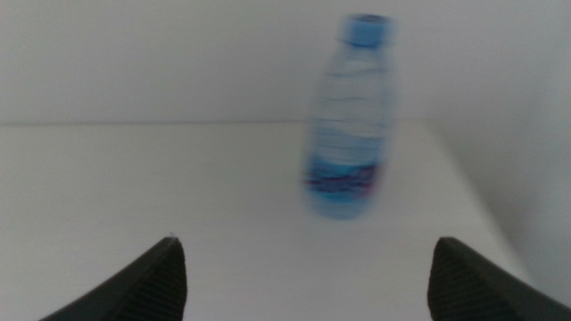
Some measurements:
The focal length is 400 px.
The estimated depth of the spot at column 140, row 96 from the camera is 473 millimetres.
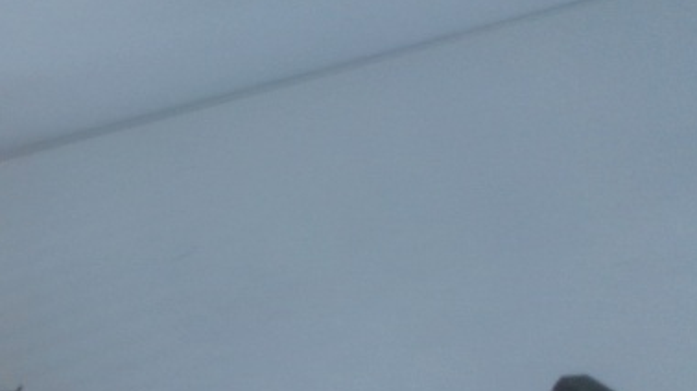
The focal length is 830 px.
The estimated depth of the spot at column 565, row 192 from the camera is 572 millimetres.
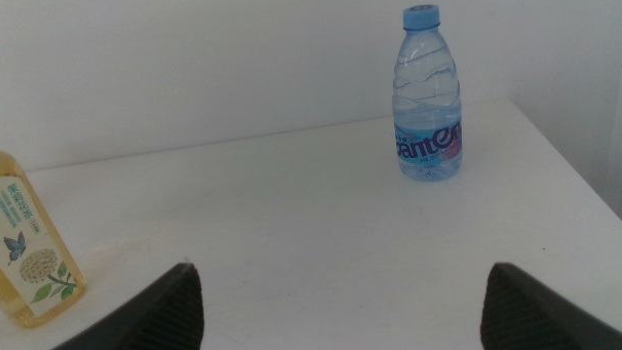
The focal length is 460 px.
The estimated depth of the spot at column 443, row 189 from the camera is 454 millimetres.
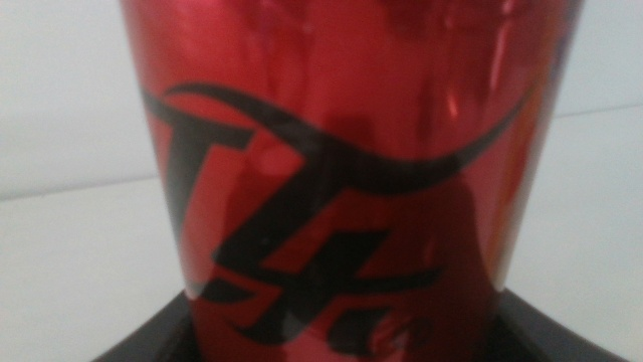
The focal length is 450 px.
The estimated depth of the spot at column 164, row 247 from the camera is 296 millimetres.
